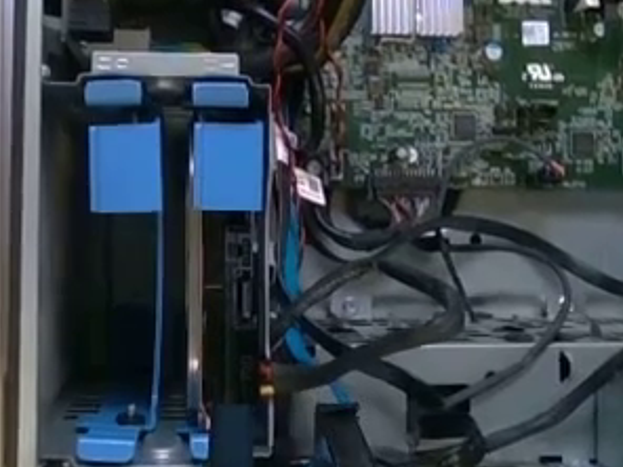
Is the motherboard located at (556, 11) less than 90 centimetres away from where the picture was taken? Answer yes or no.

Yes.

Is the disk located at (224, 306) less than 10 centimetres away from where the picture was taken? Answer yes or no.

No.

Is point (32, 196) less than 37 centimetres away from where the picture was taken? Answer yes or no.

Yes.

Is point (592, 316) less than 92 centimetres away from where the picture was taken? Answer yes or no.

Yes.

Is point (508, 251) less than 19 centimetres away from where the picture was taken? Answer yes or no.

No.

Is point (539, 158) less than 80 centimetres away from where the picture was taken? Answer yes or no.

Yes.

